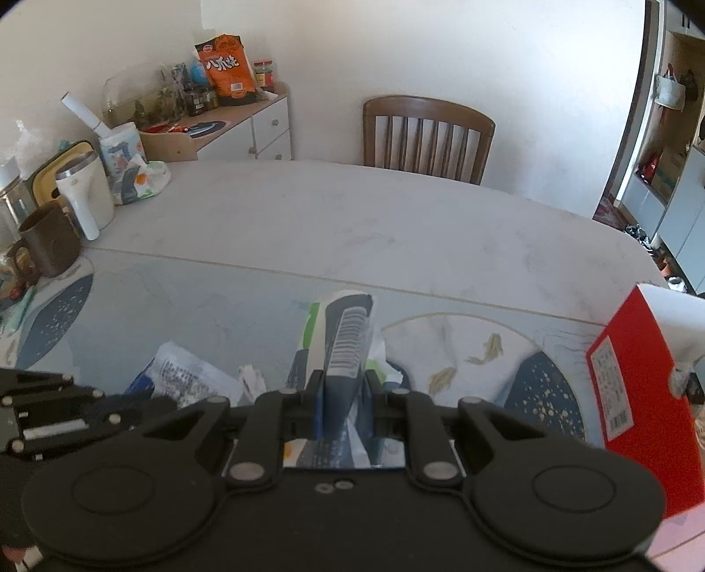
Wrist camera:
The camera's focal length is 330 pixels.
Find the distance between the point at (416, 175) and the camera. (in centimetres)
55.8 centimetres.

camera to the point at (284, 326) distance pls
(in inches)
12.9 inches.

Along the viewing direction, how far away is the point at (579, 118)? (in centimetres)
83.2 centimetres.

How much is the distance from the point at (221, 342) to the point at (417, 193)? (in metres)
0.384 metres.

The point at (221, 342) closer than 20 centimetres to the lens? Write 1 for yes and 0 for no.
0

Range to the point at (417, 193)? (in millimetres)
513 millimetres.

